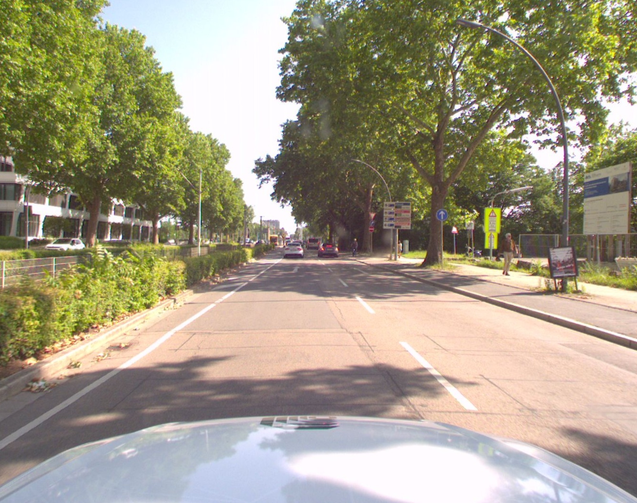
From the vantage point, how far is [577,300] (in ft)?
42.8

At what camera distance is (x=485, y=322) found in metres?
10.1

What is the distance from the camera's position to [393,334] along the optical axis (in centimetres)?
836

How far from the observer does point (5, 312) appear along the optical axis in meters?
5.07

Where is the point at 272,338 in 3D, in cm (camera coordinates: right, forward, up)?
(-81, 777, -142)

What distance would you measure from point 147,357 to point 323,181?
4808cm

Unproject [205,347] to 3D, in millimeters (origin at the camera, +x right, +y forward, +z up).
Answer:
(-1776, 7167, -1460)

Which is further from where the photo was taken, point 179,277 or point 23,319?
point 179,277

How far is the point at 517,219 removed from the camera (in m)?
57.6

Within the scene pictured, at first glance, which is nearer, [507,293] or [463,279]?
[507,293]

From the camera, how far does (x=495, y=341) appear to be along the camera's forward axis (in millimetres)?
8135

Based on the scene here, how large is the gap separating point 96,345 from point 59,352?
624 millimetres

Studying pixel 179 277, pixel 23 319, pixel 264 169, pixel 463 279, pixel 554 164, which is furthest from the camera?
pixel 554 164

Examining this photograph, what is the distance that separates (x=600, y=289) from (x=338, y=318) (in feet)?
36.6

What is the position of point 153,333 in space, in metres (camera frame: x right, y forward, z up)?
(-2.98, 8.22, -1.45)

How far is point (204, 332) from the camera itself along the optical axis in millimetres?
8223

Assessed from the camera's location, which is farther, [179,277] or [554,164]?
[554,164]

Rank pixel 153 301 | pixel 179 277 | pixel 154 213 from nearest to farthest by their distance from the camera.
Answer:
pixel 153 301
pixel 179 277
pixel 154 213

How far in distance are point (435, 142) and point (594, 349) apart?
20.5 metres

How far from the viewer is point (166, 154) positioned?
50178 millimetres

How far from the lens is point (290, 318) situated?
9813 mm

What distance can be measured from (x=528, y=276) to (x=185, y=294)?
16089mm

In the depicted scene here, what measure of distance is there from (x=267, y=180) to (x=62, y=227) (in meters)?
25.7
